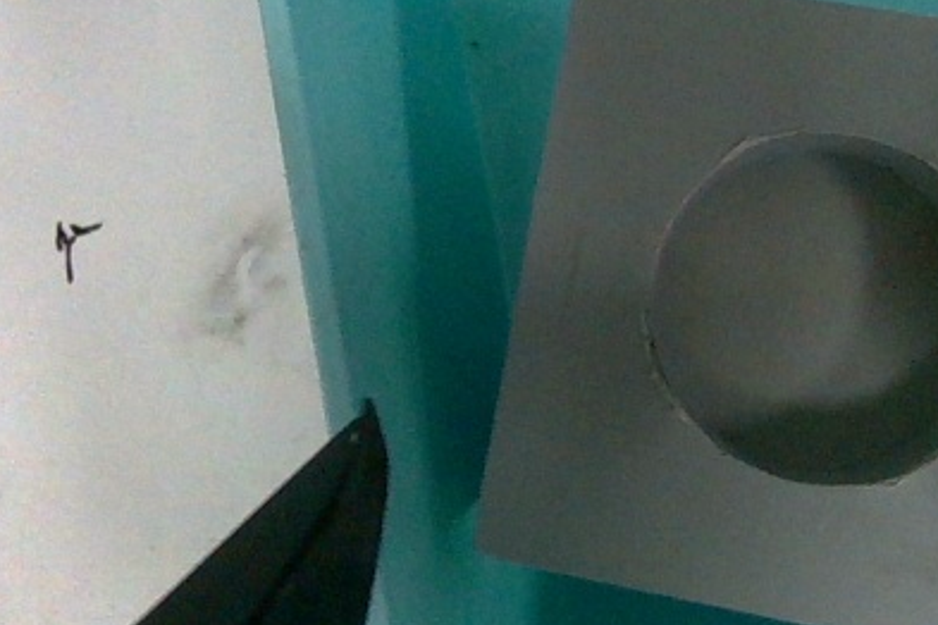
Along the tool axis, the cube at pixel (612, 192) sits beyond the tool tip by 4 centimeters.
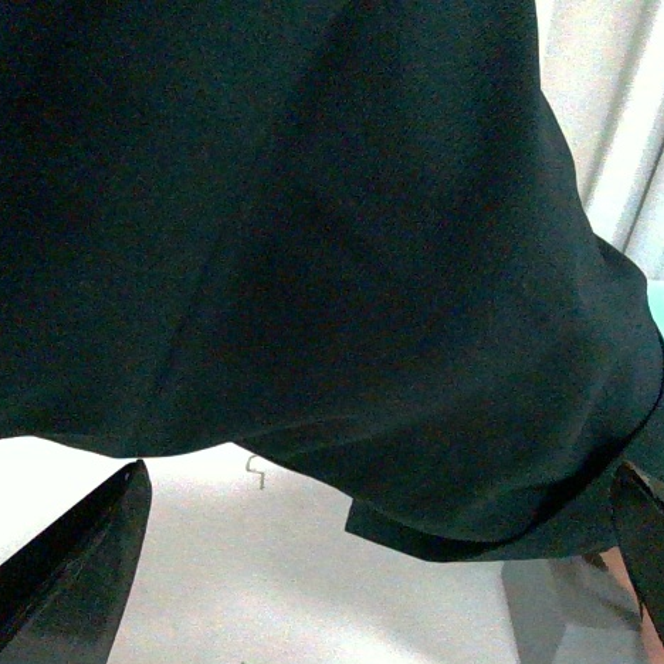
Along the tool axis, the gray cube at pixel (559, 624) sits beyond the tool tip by 10 centimeters.
